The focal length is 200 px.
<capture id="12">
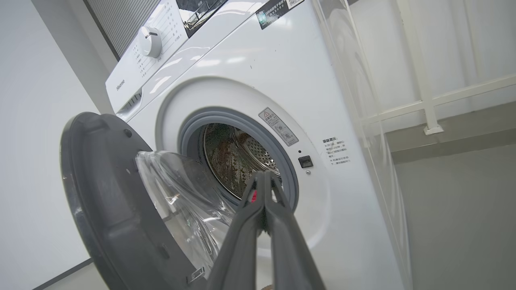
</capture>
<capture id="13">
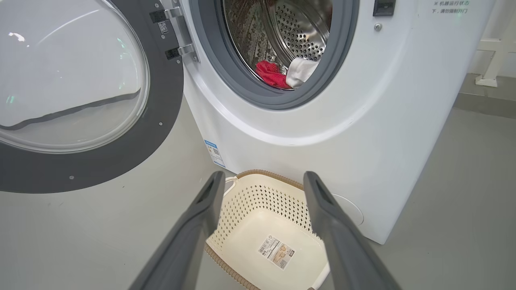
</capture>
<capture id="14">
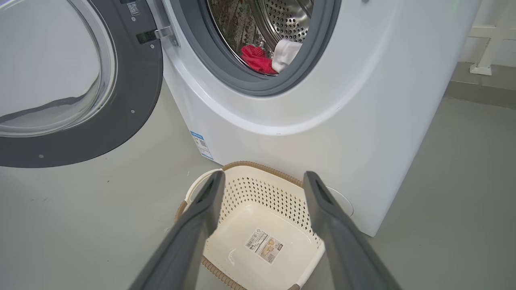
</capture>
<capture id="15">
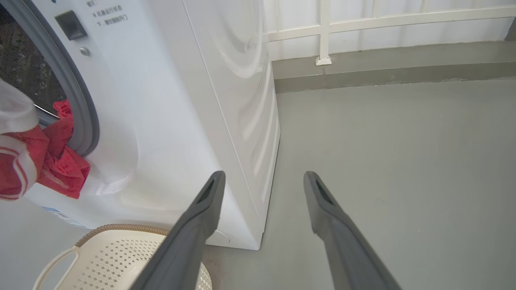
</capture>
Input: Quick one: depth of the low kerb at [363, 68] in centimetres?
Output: About 91.1 cm.
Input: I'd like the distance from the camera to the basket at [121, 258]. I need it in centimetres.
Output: About 48.0 cm.
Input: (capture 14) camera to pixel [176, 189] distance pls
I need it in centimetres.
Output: About 69.9 cm.
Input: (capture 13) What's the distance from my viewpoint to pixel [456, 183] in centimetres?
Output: About 57.2 cm.
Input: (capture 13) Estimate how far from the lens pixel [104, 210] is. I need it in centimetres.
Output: About 74.9 cm.
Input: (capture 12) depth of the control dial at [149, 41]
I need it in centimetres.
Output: About 36.1 cm.
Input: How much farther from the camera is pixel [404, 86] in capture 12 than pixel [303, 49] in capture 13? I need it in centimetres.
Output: 36.1 cm.
